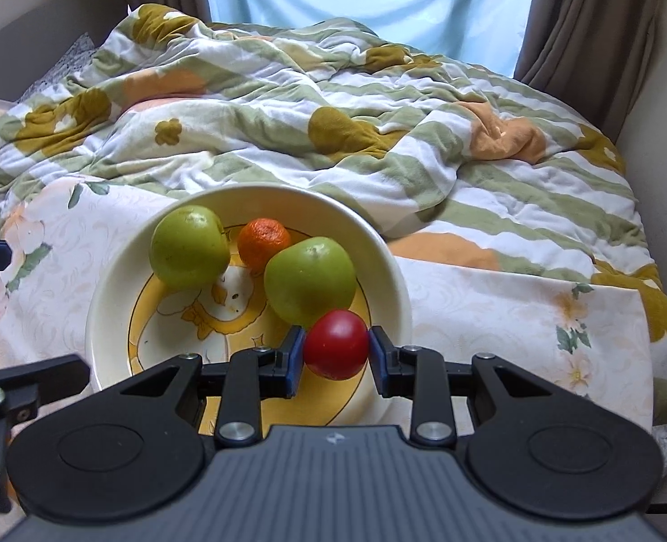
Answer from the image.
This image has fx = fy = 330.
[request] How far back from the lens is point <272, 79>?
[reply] 26.4 inches, roughly.
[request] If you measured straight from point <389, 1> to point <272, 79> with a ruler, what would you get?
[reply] Just about 27.7 inches.
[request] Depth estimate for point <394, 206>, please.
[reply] Close to 17.2 inches.
